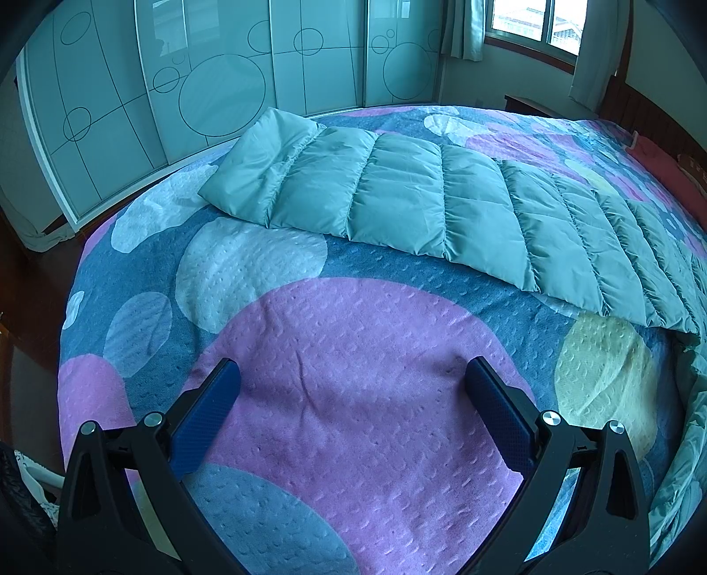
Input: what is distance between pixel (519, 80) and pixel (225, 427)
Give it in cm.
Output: approx. 220.0 centimetres
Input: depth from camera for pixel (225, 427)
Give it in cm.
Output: approx. 8.7 centimetres
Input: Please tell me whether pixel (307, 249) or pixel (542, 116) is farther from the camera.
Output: pixel (542, 116)
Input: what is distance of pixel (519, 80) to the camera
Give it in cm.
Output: approx. 120.4 centimetres
